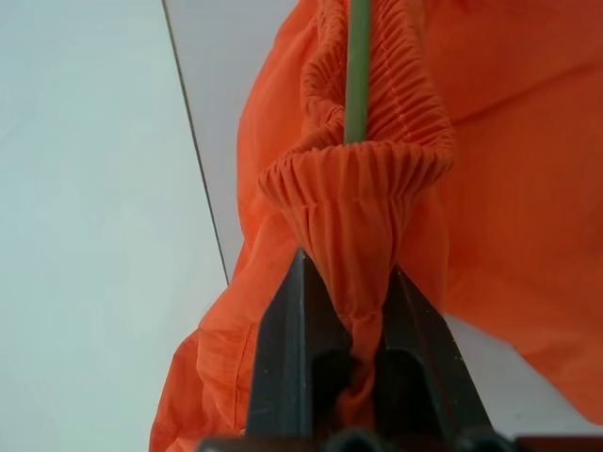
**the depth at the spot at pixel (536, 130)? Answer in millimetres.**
approx. 166 millimetres

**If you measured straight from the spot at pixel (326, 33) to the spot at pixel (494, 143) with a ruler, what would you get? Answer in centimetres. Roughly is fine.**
approx. 12 centimetres

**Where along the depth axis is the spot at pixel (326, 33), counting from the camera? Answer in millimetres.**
approx. 86 millimetres

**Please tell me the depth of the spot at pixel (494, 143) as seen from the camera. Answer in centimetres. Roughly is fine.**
approx. 17 centimetres

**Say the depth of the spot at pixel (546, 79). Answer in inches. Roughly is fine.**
approx. 6 inches

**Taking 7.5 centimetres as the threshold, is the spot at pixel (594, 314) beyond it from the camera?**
yep

